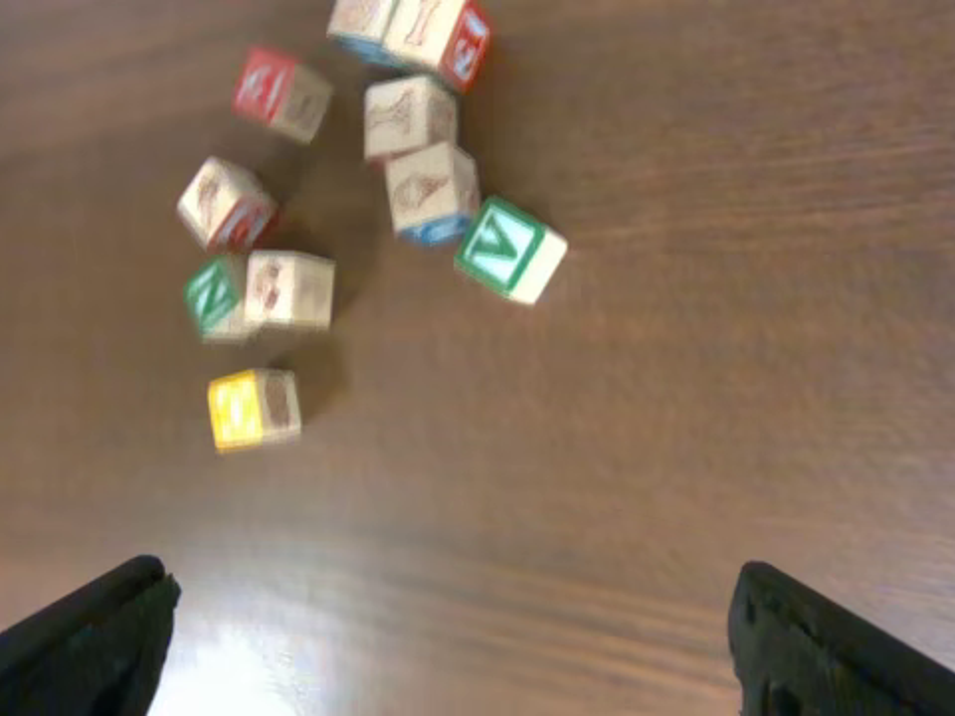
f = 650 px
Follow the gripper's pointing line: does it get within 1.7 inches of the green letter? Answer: Yes
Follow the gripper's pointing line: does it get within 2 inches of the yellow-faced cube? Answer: No
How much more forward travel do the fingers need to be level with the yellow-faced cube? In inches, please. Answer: About 7.7 inches
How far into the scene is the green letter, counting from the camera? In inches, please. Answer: About 9.9 inches
